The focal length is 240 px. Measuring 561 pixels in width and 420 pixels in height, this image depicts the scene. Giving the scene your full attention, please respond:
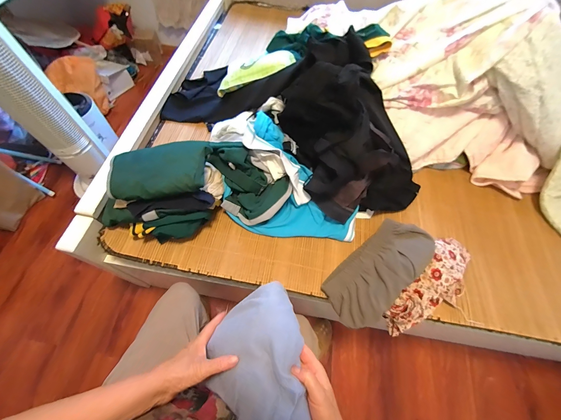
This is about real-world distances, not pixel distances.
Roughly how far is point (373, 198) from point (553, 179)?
551 mm

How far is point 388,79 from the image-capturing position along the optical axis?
2.463 feet

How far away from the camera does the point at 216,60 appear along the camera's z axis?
1.08 m

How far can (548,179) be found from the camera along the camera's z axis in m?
0.77

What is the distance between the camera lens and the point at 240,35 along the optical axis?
3.784ft

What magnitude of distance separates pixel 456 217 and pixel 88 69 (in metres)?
1.80

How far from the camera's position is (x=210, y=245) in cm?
71.1

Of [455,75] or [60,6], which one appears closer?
[455,75]

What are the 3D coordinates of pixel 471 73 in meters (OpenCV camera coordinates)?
(0.517, -0.370, 0.664)

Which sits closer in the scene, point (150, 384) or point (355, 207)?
point (150, 384)

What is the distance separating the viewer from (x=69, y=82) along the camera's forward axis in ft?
3.92

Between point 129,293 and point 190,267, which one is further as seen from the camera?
point 129,293

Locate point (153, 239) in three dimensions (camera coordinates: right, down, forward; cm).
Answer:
(-35.0, 8.1, 67.7)

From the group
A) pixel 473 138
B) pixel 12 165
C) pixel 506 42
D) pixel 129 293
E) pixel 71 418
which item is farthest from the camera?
pixel 12 165

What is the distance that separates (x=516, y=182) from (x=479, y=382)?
30.87 inches

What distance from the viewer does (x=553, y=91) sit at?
2.126 feet

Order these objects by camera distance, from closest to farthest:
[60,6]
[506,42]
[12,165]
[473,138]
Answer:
[506,42], [473,138], [12,165], [60,6]

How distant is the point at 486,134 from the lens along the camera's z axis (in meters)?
0.78

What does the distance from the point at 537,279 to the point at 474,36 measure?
0.71 metres

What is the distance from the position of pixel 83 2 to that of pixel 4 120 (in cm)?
70.6

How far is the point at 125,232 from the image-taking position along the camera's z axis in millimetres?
656

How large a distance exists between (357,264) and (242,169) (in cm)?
42.1

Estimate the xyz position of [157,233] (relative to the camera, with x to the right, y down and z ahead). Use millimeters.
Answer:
(-337, 63, 671)
